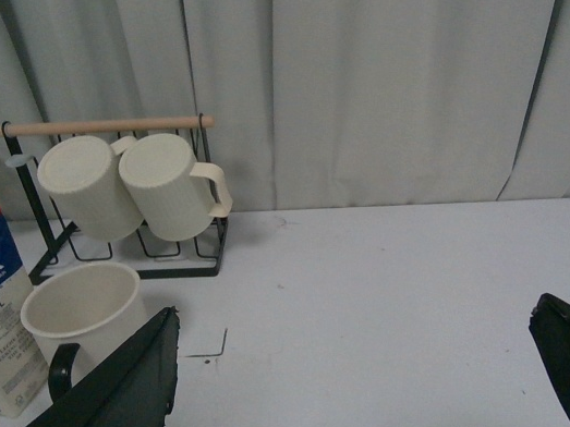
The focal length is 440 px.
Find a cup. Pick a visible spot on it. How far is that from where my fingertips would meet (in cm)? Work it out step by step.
Where the fingertips would meet: pixel (336, 309), depth ≈ 10.0 cm
Cup: pixel (167, 184), depth ≈ 41.7 cm
Forward = object depth − fingertip depth = 41.7 − 10.0 = 31.7 cm
Right of the fingertips ≈ -13.8 cm
Down from the fingertips ≈ -4.9 cm
Total distance = √(forward² + right² + down²) = √(31.7² + (-13.8)² + (-4.9)²) = 34.9 cm
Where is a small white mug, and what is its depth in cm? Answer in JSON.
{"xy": [89, 305], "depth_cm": 39.9}
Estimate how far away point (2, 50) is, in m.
0.480
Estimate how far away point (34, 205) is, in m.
0.517
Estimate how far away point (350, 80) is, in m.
0.523
